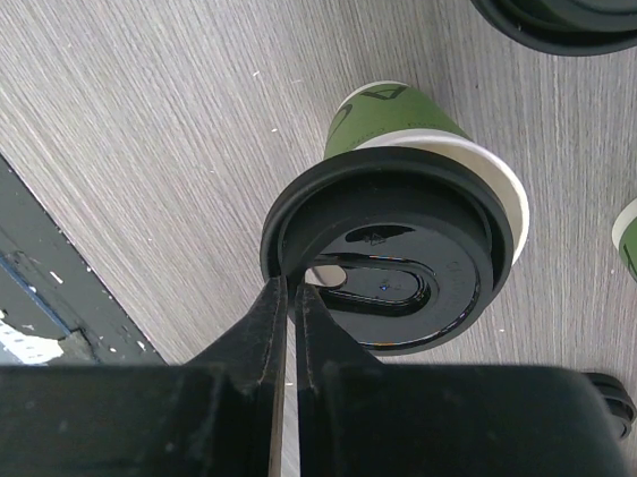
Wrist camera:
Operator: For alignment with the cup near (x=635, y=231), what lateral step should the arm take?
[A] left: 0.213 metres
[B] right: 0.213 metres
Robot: B
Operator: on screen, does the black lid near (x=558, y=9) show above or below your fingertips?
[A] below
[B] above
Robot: B
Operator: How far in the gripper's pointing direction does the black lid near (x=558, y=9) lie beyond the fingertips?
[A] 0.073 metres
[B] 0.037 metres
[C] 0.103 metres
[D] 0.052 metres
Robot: B
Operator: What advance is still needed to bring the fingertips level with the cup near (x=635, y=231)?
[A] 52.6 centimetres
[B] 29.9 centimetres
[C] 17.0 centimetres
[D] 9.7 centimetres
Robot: D
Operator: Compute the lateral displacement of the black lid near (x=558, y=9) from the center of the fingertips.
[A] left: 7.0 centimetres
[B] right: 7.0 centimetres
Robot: B
